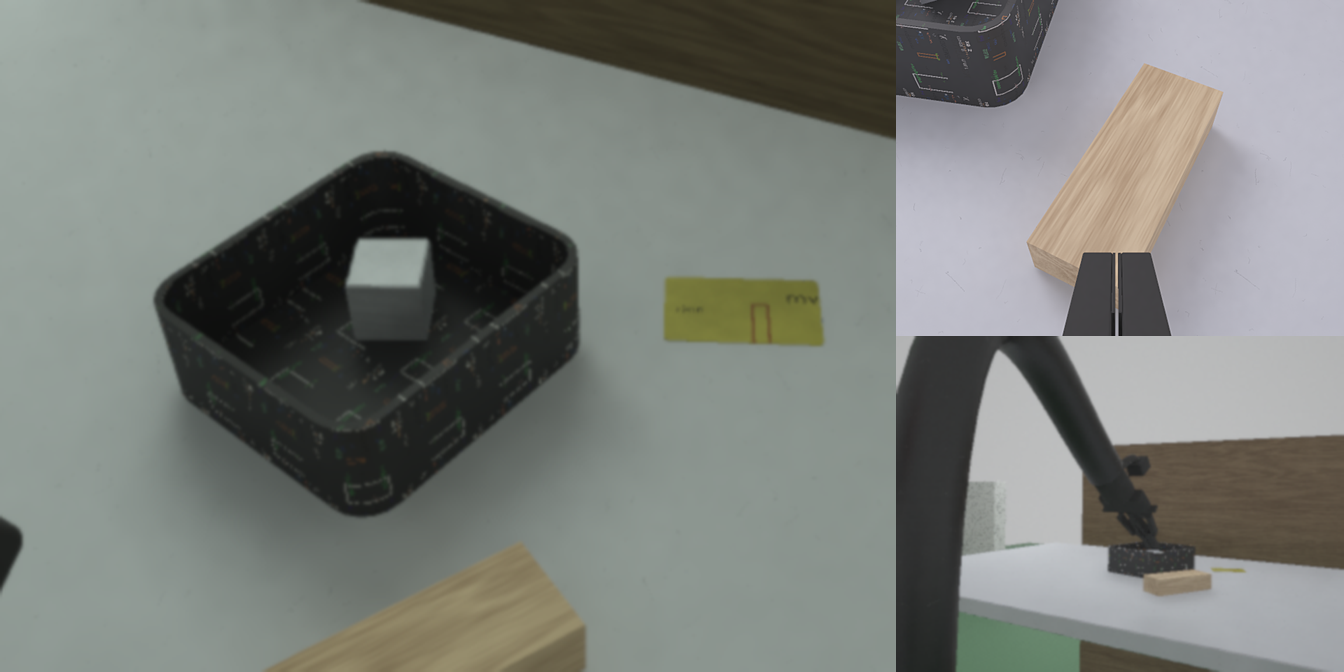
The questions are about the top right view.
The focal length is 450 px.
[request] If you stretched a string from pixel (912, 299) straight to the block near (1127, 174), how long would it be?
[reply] I'd say 12.8 cm.
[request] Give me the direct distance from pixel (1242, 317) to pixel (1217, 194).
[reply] roughly 7.2 cm
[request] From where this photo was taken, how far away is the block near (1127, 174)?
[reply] I'd estimate 23.7 cm.
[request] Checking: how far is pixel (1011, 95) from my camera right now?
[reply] Approximately 30.0 cm.
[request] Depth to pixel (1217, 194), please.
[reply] Approximately 27.0 cm.
